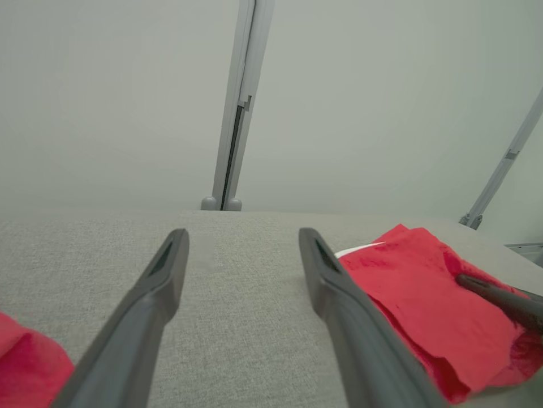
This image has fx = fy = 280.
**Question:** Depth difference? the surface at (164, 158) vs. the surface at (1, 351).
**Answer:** 0.534 meters

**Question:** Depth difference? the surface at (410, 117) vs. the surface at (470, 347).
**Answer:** 0.615 meters

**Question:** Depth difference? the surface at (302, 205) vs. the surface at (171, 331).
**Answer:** 0.651 meters

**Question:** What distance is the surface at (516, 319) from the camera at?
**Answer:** 0.246 meters

